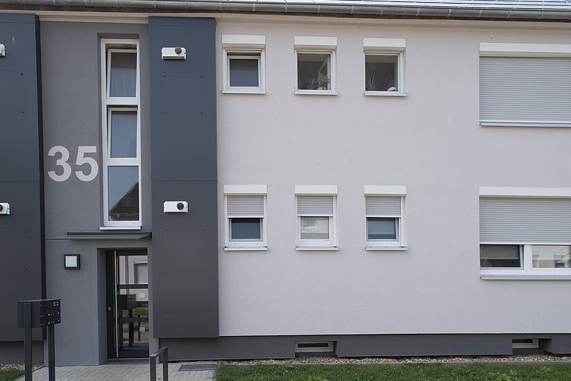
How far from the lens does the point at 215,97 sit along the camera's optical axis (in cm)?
800

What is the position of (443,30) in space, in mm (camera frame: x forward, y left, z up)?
(8329, -3030, 3074)

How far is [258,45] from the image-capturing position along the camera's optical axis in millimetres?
8180

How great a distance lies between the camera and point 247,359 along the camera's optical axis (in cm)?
807

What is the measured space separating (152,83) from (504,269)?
294 inches

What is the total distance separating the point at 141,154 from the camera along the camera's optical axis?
816 centimetres

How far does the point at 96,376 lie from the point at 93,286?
5.06 feet

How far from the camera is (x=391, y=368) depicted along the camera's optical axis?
7255 millimetres

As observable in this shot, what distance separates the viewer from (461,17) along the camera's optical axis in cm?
813

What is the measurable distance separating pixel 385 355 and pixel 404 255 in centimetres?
191

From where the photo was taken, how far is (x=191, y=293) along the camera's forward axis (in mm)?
7794

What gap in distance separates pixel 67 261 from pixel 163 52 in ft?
13.5

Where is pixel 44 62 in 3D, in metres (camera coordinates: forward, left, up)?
(8.05, 4.40, 2.33)

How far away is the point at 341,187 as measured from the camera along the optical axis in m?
8.13

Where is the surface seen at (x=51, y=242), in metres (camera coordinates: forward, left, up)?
(7.89, 4.20, -0.94)

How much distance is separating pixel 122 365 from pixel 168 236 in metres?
2.47

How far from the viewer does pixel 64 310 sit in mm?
7856

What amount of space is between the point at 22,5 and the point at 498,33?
877 centimetres
